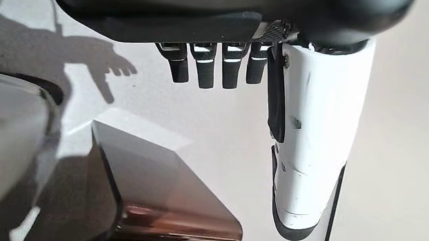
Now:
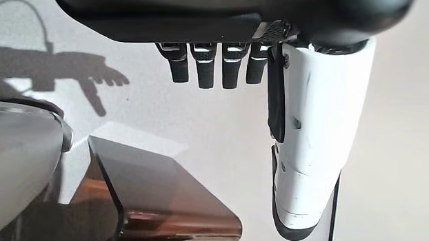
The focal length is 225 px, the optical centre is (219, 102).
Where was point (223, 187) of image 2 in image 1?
[222, 186]
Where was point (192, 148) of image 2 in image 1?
[195, 143]
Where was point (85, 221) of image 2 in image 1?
[80, 206]
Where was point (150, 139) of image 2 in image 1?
[154, 130]
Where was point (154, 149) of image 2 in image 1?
[157, 141]
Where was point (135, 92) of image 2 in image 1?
[142, 79]
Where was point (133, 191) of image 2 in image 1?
[132, 182]
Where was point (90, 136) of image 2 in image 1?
[93, 121]
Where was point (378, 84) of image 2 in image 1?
[392, 97]
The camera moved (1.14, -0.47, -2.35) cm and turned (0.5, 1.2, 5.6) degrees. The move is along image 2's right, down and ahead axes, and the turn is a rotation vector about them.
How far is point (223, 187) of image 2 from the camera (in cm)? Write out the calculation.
In image 1: (222, 186)
Lens distortion: small
Without the rotation = (222, 186) rotated by (-0.5, -1.2, -5.6) degrees = (226, 188)
Shift in x = 226 - 223 = 3 px, too small to triangulate
Depth ≈ 90.1 cm
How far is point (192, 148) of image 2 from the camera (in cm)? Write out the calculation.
In image 1: (195, 143)
Lens distortion: small
Without the rotation = (195, 143) rotated by (-0.5, -1.2, -5.6) degrees = (194, 148)
Shift in x = 194 - 192 = 2 px, too small to triangulate
Depth ≈ 80.9 cm
